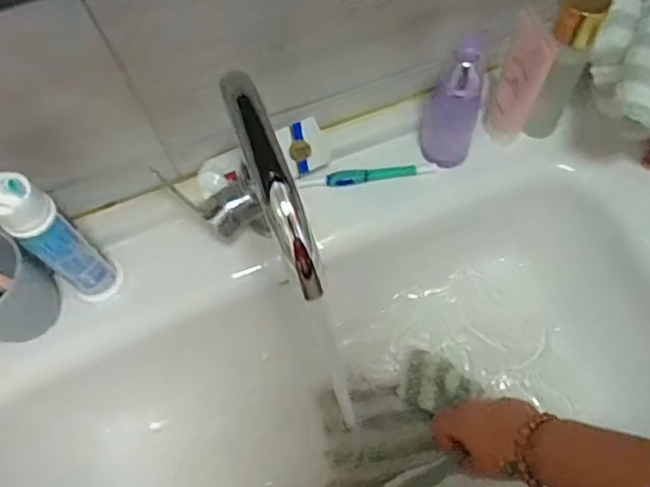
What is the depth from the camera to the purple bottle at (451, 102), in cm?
55.8
